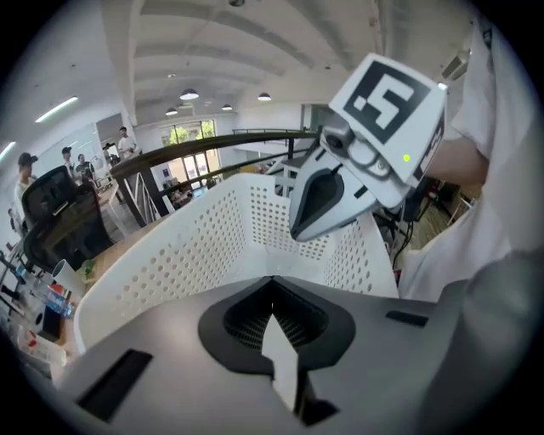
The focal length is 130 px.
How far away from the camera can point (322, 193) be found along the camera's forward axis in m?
0.15

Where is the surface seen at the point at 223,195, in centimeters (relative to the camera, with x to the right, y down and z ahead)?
(-8.7, -3.6, 24.0)

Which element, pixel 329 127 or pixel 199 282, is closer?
pixel 329 127

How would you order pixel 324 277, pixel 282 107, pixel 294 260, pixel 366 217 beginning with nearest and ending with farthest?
pixel 366 217 → pixel 324 277 → pixel 294 260 → pixel 282 107

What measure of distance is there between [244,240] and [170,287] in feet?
0.71

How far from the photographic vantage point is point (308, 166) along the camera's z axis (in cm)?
14.5

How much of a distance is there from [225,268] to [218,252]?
61 mm

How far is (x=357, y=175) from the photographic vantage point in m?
0.10

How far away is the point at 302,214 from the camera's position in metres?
0.16

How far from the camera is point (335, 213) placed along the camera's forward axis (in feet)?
0.39

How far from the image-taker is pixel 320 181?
0.15 meters

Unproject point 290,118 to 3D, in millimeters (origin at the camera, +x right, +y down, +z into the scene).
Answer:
(975, -4410, 5036)

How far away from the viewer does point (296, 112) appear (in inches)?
187.33

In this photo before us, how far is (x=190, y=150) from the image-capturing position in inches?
26.08

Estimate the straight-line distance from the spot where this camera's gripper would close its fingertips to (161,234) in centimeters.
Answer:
14.8

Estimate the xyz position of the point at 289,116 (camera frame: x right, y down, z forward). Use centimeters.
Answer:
(93.6, -448.4, 500.6)

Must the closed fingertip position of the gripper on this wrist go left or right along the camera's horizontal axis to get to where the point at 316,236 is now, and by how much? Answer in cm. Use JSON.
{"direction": "right", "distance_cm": 4.5}

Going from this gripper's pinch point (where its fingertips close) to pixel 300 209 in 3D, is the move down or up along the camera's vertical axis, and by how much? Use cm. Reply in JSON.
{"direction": "up", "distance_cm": 6.0}

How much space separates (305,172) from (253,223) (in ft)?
0.70

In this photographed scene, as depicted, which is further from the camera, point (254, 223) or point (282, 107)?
point (282, 107)

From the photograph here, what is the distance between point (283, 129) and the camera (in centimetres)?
539.5

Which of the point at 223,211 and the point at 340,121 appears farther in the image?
the point at 223,211

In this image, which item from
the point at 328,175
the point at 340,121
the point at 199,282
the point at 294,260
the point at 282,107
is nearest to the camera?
the point at 340,121

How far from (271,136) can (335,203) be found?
1.14m

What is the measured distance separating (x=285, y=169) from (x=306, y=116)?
5.93 metres

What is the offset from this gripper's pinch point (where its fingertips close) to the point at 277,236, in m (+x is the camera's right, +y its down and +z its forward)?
(0.013, 0.002, 0.206)

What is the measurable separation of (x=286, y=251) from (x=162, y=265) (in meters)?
0.26
